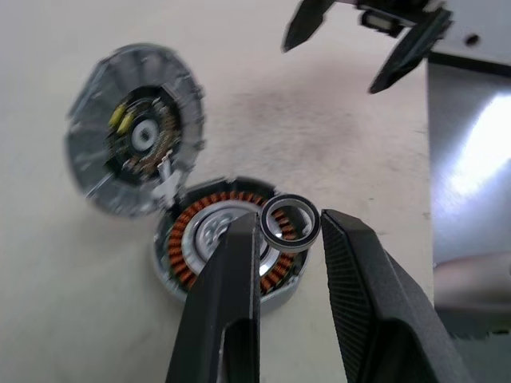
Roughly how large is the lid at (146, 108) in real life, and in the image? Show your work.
True size ≈ 8.7 cm
Opposite edges: (97, 205), (175, 54)
Size in pixels = √((175 − 97)² + (205 − 54)²) = 170 px
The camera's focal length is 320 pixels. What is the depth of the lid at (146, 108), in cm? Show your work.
Distance from the camera = focal length × true size ÷ size in pixels = 320 × 8.7 ÷ 170 = 16.4 cm
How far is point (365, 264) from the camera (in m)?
0.068
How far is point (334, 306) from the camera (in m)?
0.086
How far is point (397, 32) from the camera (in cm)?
25.9
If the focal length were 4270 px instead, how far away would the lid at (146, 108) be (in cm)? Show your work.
Distance from the camera = focal length × true size ÷ size in pixels = 4270 × 8.7 ÷ 170 = 218.5 cm
